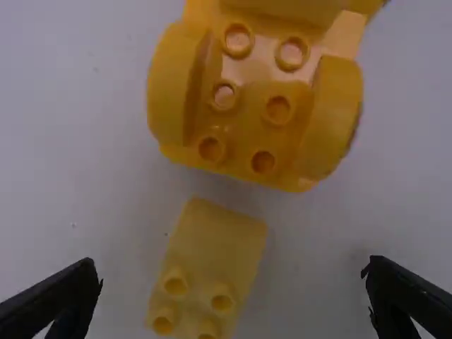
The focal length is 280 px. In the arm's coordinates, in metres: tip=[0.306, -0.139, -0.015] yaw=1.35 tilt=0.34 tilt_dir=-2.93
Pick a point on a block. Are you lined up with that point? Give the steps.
Block: pixel (217, 244)
Going straight down, the gripper lands at: (234, 267)
Gap right in the picture ≈ -0.007 m
Gap up in the picture ≈ 0.008 m
Picture right, in the arm's axes = (cos(yaw), sin(yaw)) = (cos(1.35), sin(1.35)) = (0.219, 0.976)
Picture up, in the arm's axes = (-sin(yaw), cos(yaw)) = (-0.976, 0.219)
Move = gap right * picture right + gap up * picture up = -0.007 * (0.219, 0.976) + 0.008 * (-0.976, 0.219) = (-0.009, -0.005) m
Goal = tip + move = (0.306, -0.139) + (-0.009, -0.005) = (0.297, -0.144) m
Distance to move = sqrt((-0.009)^2 + (-0.005)^2) = 0.010 m
Lined up (within 0.02 m)? 0.010 < 0.02, so yes
